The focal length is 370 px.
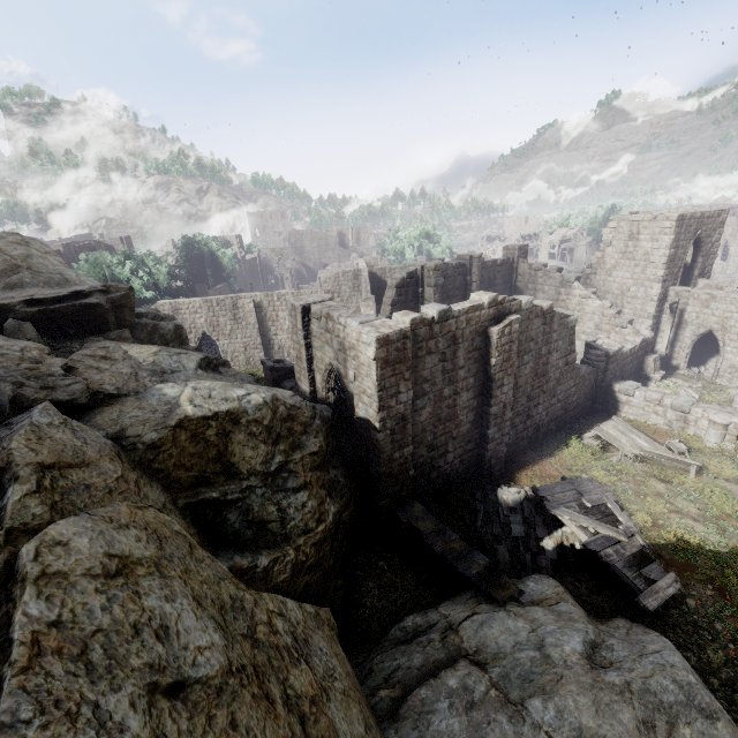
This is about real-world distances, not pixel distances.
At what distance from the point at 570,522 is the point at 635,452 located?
7.05 meters

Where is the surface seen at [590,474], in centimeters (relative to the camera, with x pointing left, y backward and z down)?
(-892, -1482, 424)

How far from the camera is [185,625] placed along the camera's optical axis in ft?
12.4

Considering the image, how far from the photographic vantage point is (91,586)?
10.8 feet

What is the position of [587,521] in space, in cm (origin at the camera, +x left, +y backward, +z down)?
(-664, -1122, 465)

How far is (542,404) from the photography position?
1683 centimetres

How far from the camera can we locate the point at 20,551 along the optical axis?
10.2ft

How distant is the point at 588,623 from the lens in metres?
8.27

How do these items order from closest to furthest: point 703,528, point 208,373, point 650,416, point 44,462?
point 44,462
point 208,373
point 703,528
point 650,416

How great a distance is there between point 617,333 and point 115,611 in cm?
2678

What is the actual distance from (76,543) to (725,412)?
869 inches

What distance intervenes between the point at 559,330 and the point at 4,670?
17.5m

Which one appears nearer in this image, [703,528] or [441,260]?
[703,528]

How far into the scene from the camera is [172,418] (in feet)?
22.9

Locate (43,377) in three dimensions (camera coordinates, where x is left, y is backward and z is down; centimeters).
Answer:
(670, -759, 18)

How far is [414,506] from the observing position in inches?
475

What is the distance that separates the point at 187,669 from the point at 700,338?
34669mm

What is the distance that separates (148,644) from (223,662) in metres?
0.98

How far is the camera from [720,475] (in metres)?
14.2

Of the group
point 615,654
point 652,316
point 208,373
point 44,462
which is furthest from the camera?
point 652,316

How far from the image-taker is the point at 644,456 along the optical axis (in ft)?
51.0

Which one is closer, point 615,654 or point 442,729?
point 442,729

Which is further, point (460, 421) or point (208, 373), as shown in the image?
point (460, 421)
